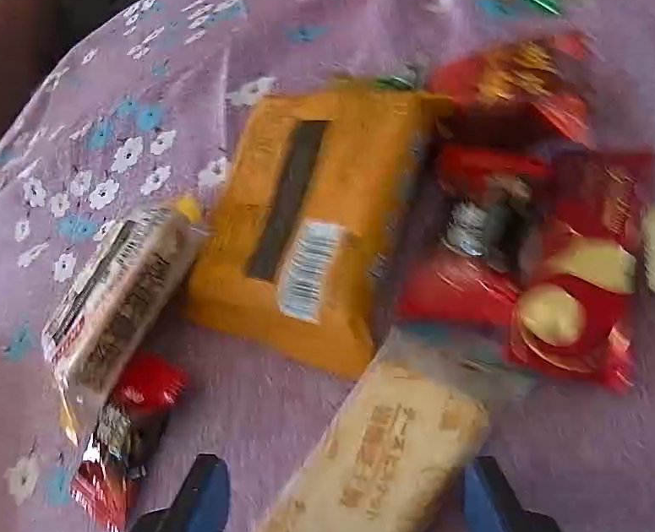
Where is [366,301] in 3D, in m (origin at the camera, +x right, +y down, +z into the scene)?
(0.011, 0.010, 0.150)

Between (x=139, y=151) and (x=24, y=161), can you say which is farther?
(x=24, y=161)

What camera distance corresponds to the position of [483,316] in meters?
0.134

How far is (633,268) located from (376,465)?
83 millimetres

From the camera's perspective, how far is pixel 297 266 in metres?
0.157

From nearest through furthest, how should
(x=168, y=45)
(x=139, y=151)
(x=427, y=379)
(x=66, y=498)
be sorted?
1. (x=427, y=379)
2. (x=66, y=498)
3. (x=139, y=151)
4. (x=168, y=45)

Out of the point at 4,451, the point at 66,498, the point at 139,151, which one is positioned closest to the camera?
the point at 66,498

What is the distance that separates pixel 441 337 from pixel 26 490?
0.604ft

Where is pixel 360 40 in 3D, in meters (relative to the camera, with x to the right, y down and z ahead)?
(0.017, -0.120, 0.257)

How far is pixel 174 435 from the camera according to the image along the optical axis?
0.165 metres

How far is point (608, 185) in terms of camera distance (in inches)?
5.59

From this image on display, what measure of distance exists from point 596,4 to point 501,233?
0.151 metres

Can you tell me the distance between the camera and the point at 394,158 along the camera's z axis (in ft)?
0.515

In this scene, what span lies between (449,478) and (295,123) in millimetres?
127

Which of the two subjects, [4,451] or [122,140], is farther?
[122,140]

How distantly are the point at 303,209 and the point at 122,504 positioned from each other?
11.6cm

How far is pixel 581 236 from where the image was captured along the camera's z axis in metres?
0.132

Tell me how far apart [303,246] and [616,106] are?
12.4 centimetres

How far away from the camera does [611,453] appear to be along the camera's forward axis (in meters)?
0.106

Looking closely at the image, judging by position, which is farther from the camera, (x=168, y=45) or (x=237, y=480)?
(x=168, y=45)

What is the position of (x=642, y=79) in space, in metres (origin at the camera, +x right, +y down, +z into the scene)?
(0.119, -0.076, 0.165)

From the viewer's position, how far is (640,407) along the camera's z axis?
0.356 feet

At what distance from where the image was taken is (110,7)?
1.328 metres
